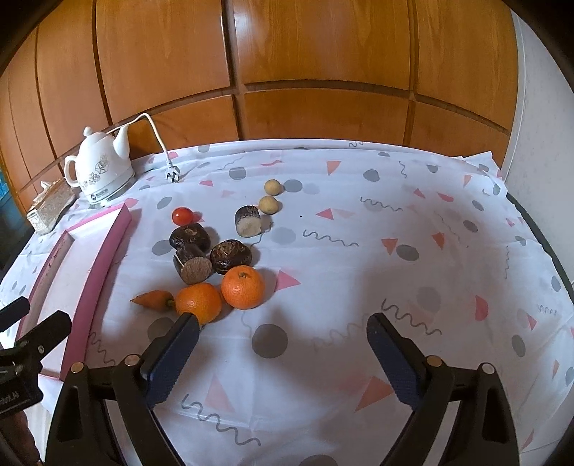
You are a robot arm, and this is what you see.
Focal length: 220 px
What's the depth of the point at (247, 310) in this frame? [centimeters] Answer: 19.4
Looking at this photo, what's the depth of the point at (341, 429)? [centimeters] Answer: 11.4
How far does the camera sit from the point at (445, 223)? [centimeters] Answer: 27.0
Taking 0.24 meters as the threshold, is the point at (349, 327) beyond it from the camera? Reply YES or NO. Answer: NO
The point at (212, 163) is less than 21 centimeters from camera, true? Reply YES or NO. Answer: NO
